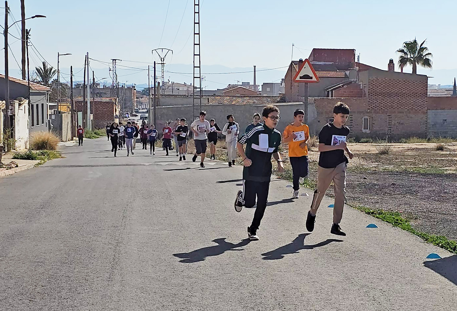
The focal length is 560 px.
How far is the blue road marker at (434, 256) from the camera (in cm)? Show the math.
Edges: (426, 256), (440, 257)
Physical span parallel to the image plane ≈ 17.4 cm
Apparent span = √((440 − 426)² + (257 − 256)²) = 14 px
Distance = focal length × physical span ÷ apparent span = 560 × 17.4 ÷ 14 = 696.0 cm
